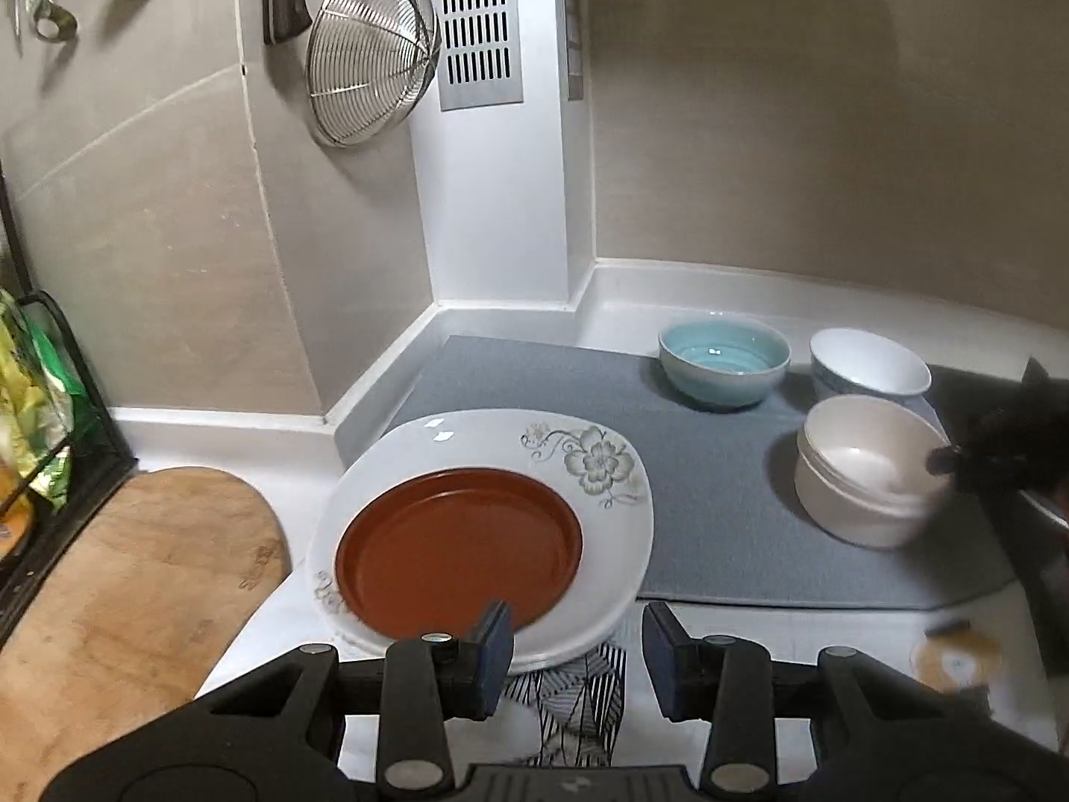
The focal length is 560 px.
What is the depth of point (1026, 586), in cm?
31.3
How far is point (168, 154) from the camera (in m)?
0.259
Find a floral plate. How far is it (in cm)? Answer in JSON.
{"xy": [598, 474], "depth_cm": 38.3}
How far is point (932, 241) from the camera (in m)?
0.547
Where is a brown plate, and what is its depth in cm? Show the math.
Position in the image: (445, 545)
Opposite edges: (336, 556), (581, 547)
Apparent size = √((581 − 336)² + (556 − 547)²) = 245 px
Actual size ≈ 15.2 cm
Depth = focal length × actual size / apparent size = 560 × 15.2 / 245 = 34.7 cm
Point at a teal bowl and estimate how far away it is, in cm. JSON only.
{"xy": [739, 353], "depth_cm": 52.1}
